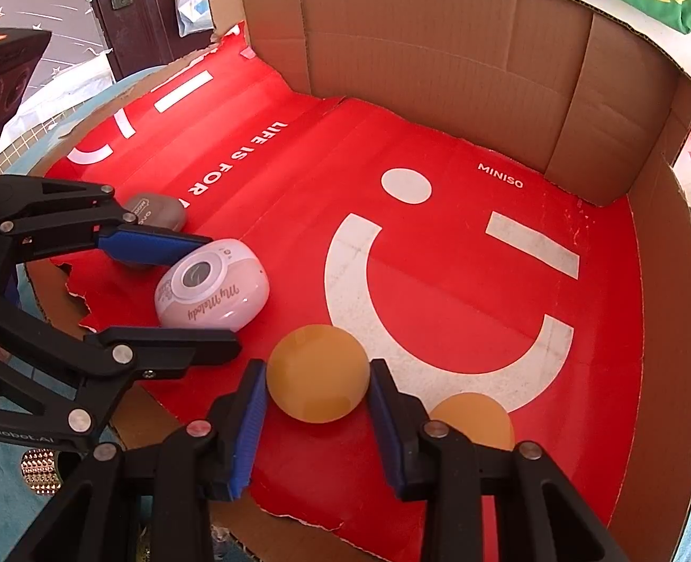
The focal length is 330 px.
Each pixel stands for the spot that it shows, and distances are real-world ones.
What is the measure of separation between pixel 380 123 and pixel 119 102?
0.201m

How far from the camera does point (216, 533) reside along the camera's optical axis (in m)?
0.062

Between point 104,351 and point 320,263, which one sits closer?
point 104,351

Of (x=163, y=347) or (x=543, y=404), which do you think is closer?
(x=163, y=347)

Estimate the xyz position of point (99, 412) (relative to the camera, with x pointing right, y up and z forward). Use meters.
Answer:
(-0.071, -0.039, 0.069)

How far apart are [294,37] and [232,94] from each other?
0.245 ft

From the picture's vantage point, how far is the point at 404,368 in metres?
0.130

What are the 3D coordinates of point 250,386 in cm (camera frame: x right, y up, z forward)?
(-3.0, -3.4, 9.6)

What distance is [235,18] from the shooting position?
21.1 cm

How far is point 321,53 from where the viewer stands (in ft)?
0.731

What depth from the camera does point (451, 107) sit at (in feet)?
0.683

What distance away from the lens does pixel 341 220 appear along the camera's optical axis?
173 millimetres

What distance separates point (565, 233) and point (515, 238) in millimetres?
43

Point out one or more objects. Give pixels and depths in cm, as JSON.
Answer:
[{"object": "amber disc", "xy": [318, 373], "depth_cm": 11.3}]

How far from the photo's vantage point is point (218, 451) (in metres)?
0.070

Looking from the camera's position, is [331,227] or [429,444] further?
[331,227]

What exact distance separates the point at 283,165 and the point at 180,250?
0.093 m

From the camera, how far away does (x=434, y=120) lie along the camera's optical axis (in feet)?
0.735
